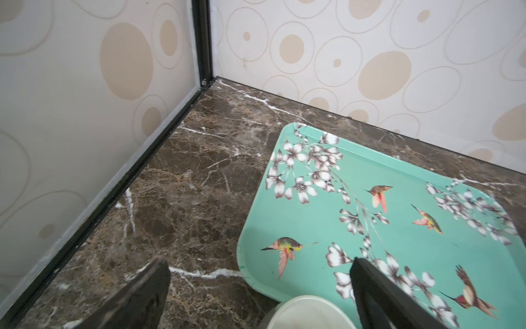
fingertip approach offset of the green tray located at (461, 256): 0.135 meters
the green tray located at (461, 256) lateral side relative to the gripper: right
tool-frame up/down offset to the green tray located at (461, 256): down 0.165 meters
